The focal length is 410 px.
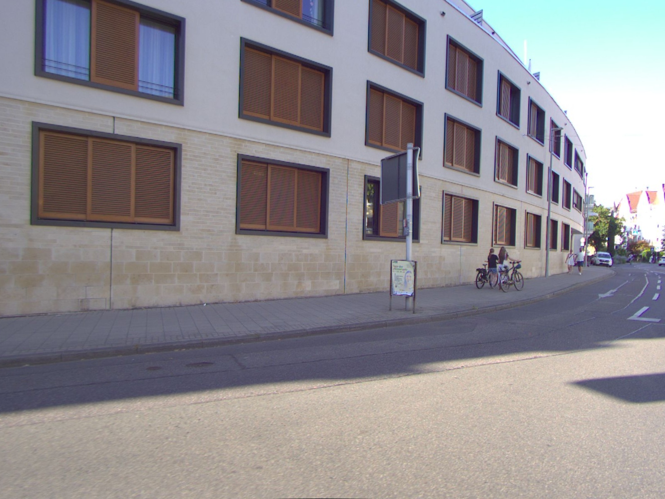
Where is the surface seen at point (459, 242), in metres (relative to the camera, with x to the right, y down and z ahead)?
(5.44, -0.30, 17.70)

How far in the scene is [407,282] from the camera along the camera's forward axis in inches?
403

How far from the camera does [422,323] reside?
341 inches

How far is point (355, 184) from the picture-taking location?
13.4 metres

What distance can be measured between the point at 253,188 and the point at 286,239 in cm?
166

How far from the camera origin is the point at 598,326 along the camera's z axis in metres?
8.59

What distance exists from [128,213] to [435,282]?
446 inches

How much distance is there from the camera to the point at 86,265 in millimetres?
9020

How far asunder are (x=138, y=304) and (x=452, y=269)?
12538mm

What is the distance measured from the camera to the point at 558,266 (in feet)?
99.0

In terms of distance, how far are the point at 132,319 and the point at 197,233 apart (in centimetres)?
317

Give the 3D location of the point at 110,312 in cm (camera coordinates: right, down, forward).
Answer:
(-453, 125, 827)

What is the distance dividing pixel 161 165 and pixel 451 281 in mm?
12121

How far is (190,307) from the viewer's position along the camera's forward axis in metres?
9.17

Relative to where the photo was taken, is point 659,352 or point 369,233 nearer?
point 659,352

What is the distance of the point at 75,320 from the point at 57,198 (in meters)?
3.04

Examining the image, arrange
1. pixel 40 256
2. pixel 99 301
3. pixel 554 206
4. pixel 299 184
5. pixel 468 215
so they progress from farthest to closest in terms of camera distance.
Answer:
1. pixel 554 206
2. pixel 468 215
3. pixel 299 184
4. pixel 99 301
5. pixel 40 256

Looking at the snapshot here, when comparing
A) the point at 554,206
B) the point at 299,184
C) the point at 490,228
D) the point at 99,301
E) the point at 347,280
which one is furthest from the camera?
the point at 554,206

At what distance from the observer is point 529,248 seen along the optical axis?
2414cm

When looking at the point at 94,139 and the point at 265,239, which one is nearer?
the point at 94,139

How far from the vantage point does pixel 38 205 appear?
868 centimetres

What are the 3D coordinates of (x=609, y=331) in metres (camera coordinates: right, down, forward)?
(5.29, 1.51, 7.90)
